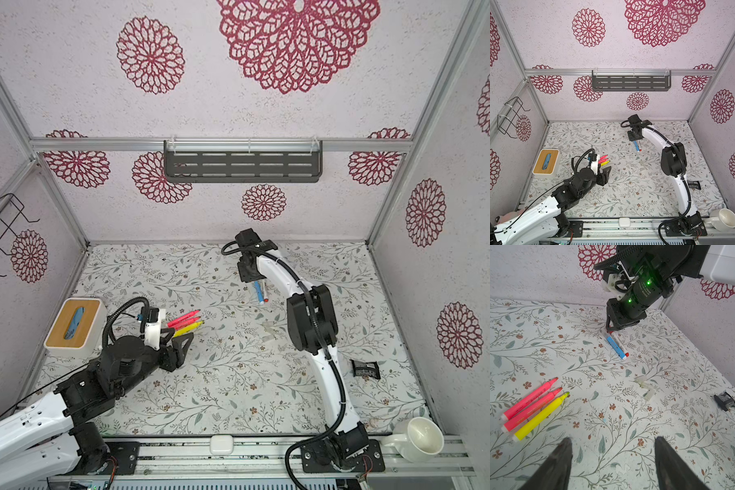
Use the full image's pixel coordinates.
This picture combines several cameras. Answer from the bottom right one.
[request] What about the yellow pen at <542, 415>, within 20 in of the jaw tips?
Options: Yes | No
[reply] Yes
